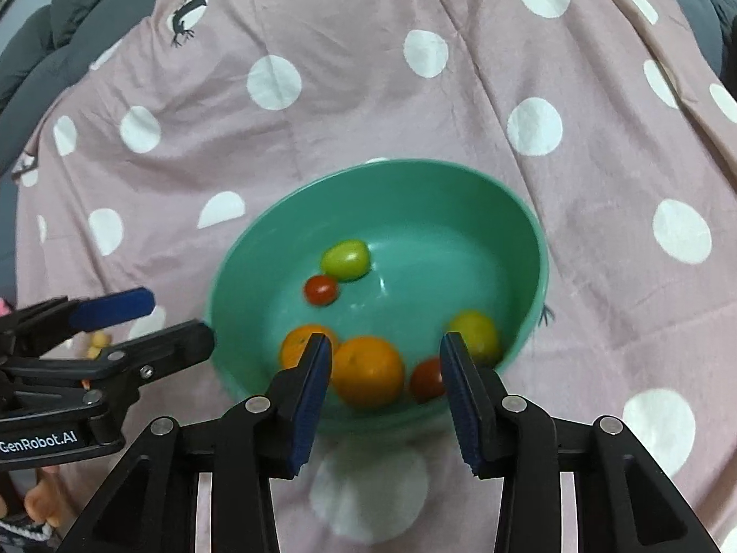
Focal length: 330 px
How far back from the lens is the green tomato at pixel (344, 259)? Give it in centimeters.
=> 26.8 cm.
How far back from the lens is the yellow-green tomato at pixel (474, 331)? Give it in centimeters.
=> 18.8 cm.
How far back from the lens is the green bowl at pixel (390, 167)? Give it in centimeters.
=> 25.6 cm.
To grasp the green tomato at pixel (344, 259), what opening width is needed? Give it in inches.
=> 1.7 in.
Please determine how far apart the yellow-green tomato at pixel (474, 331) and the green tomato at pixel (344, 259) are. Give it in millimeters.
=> 125 mm.
